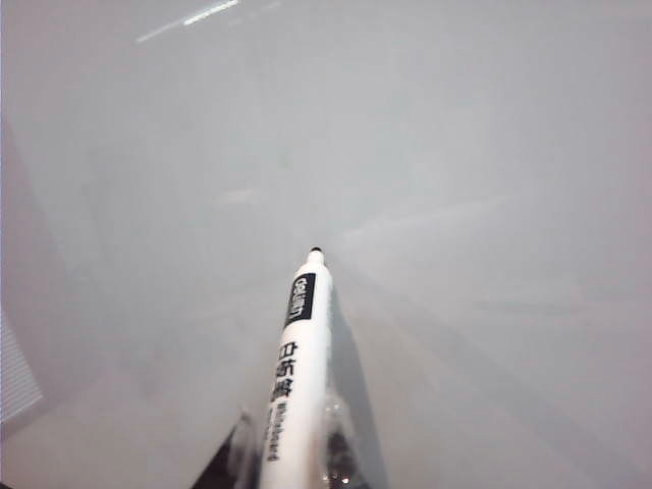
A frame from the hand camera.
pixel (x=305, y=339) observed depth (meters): 0.121
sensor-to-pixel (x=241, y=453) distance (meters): 0.084
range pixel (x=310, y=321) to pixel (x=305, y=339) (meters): 0.008
